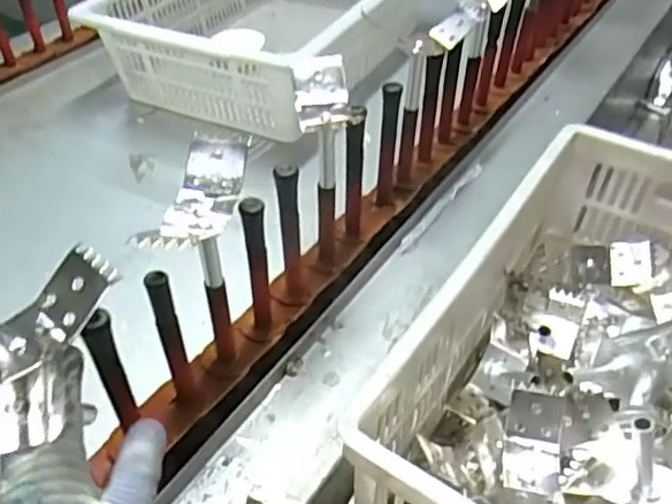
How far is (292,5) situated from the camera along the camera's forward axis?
44.44 inches

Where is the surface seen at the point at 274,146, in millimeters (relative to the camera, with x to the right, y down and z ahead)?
(-81, -139, 855)

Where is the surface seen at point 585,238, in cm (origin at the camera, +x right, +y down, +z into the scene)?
(28.8, -1.5, 75.5)

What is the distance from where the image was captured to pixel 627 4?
105.9 centimetres

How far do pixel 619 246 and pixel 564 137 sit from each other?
0.458 ft

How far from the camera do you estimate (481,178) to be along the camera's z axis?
0.766 meters

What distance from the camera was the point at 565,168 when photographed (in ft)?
2.291

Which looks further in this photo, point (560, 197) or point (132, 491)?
point (560, 197)

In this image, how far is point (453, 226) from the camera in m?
0.715

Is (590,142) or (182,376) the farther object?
(590,142)

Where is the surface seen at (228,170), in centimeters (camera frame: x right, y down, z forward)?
(-7.8, -5.9, 47.3)

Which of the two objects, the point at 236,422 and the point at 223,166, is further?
the point at 236,422

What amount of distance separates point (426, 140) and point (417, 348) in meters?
0.331

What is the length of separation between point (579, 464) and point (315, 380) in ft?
0.754

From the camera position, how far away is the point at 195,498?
19.47 inches

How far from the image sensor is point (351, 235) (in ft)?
2.206

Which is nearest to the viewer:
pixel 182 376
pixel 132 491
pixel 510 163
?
pixel 132 491

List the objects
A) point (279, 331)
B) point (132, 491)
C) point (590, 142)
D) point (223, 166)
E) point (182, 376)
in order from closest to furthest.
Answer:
1. point (132, 491)
2. point (223, 166)
3. point (182, 376)
4. point (279, 331)
5. point (590, 142)

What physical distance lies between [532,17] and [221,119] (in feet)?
1.401

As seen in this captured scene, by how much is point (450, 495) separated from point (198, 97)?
61.8cm

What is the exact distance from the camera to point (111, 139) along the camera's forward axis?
85.1 cm

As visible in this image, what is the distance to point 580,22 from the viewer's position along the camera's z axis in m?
1.004

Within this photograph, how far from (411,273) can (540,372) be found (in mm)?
161
